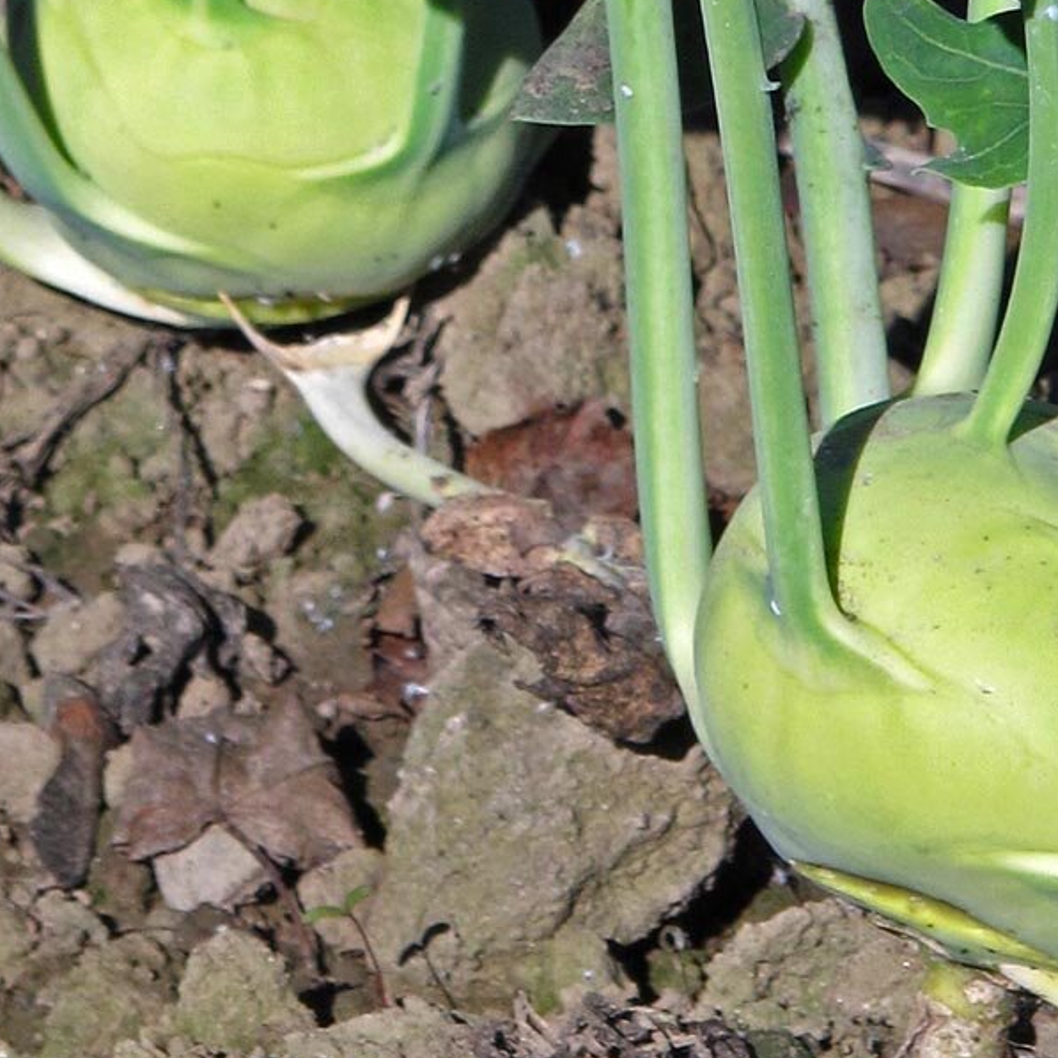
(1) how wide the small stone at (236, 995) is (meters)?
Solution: 0.016 m
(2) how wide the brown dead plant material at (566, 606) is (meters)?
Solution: 0.024 m
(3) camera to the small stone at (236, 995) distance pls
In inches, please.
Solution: 20.0 in
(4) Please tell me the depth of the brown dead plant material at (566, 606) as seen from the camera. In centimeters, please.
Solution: 53.7 cm
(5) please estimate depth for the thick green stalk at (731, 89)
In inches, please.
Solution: 17.6 in
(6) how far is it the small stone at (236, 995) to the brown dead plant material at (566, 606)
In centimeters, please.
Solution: 7.3 cm
